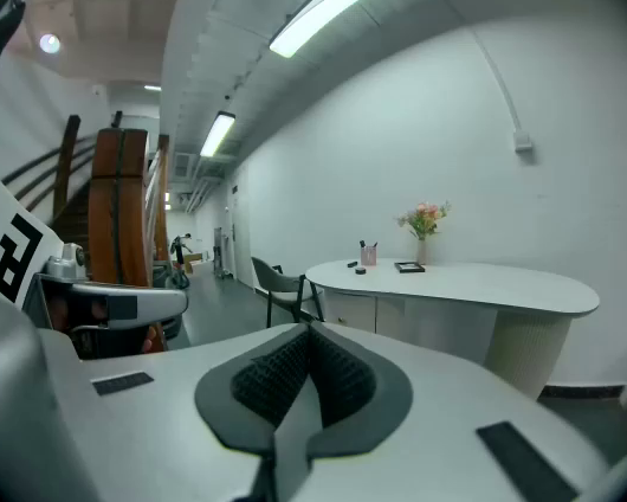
the point at [338, 295] compared to the point at [388, 136], nearer: The point at [338, 295]
estimated depth of the point at [395, 269]: 86.8cm
closer: the point at [247, 313] or the point at [399, 313]: The point at [399, 313]
